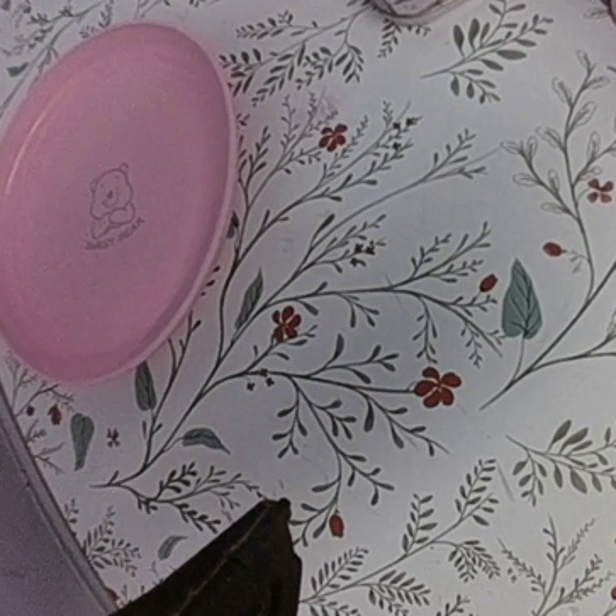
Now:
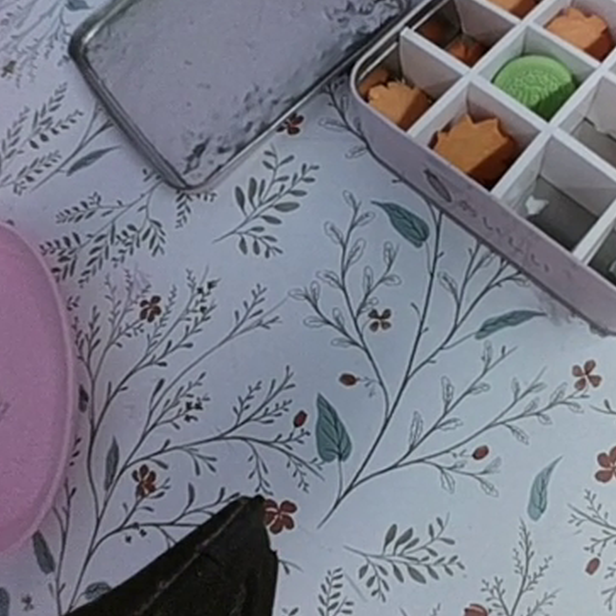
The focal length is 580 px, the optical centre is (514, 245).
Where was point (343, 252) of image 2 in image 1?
[570, 112]
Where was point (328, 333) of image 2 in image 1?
[539, 195]
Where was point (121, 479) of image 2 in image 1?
[258, 318]
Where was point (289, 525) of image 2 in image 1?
[447, 400]
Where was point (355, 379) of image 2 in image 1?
[561, 250]
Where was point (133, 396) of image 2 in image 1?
[293, 228]
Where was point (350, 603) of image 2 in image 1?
[494, 500]
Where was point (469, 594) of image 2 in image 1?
out of view
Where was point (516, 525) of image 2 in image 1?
out of view
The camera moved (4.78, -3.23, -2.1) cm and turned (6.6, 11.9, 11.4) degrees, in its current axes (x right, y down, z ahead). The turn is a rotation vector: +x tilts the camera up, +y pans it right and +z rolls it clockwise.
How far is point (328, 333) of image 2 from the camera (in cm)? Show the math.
Same point in image 1: (539, 195)
Lens distortion: too large to triangulate
Estimated depth ≈ 27.0 cm
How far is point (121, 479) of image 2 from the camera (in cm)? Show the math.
Same point in image 1: (258, 318)
Lens distortion: too large to triangulate
Estimated depth ≈ 23.5 cm
